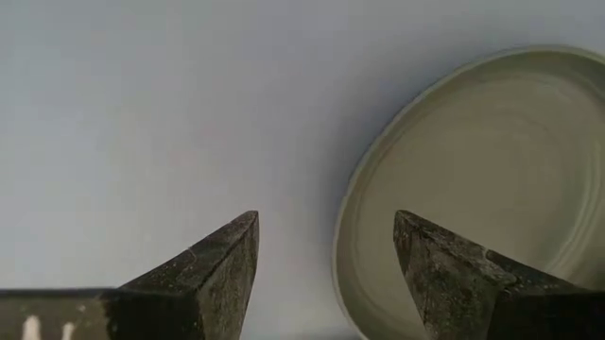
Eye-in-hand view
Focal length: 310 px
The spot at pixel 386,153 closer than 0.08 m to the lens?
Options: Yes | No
No
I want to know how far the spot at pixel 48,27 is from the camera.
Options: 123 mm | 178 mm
123 mm
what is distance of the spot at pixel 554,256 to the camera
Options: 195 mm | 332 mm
195 mm
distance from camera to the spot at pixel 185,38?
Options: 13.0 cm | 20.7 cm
13.0 cm
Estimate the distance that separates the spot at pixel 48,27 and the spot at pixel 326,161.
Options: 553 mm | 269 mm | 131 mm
131 mm
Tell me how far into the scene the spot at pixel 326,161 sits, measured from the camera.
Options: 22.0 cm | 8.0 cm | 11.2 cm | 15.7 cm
15.7 cm
